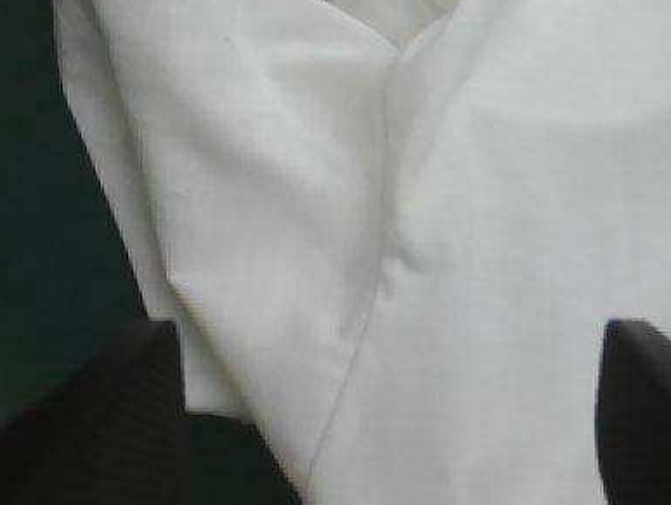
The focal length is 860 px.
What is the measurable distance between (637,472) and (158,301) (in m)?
0.175

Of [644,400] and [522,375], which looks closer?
[644,400]

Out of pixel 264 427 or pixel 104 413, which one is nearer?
pixel 104 413

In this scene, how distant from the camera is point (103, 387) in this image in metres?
0.099

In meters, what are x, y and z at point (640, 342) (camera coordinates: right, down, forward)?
(0.038, 0.011, 0.107)

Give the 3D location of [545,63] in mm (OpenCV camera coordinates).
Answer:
(69, -62, 274)

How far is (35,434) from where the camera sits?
9.0 cm

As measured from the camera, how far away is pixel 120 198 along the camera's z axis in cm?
26.1

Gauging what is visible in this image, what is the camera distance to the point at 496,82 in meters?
0.272

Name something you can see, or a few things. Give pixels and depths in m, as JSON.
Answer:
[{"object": "sleeve", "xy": [226, 129], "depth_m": 0.233}]

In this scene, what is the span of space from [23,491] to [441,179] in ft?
0.623

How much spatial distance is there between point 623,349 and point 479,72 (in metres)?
0.180

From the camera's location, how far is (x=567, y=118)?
0.272m

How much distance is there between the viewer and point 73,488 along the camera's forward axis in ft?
0.284

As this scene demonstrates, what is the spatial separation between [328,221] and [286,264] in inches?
0.65

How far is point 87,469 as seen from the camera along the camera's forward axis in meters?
0.090

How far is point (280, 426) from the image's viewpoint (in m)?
0.219
